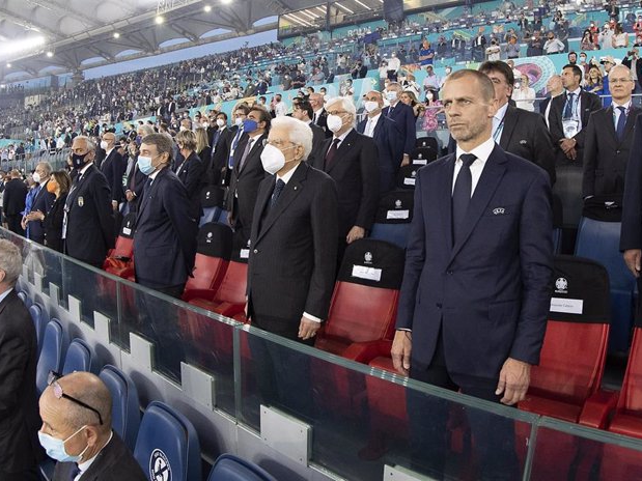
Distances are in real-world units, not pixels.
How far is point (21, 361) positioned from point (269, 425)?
1.21 meters

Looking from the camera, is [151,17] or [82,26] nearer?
[151,17]

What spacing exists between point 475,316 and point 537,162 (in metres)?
1.40

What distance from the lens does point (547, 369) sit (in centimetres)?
213

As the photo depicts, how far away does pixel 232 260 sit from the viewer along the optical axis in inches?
156

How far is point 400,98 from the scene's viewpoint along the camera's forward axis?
4815 millimetres

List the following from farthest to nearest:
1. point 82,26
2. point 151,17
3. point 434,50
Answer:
point 82,26 > point 151,17 > point 434,50

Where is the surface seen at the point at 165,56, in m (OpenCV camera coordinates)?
(-8.72, -10.33, 29.97)

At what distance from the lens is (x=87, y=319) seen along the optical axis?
3183mm

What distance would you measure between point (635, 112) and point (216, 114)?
18.6 feet

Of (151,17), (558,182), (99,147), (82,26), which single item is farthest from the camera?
(82,26)

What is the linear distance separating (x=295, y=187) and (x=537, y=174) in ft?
3.38

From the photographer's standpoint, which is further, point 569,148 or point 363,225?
point 569,148

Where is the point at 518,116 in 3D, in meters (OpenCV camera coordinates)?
(0.98, -0.62, 2.62)

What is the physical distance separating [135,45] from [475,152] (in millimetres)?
32505

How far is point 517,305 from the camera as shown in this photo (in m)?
1.51

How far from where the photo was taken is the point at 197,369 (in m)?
2.10

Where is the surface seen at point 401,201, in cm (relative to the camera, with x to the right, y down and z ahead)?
(58, -28, 379)

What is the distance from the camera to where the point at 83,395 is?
1596 mm

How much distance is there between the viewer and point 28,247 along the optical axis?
443 cm

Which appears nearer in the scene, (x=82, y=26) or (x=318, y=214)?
(x=318, y=214)

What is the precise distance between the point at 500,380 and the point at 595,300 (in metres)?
0.89

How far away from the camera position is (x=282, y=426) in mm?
1707
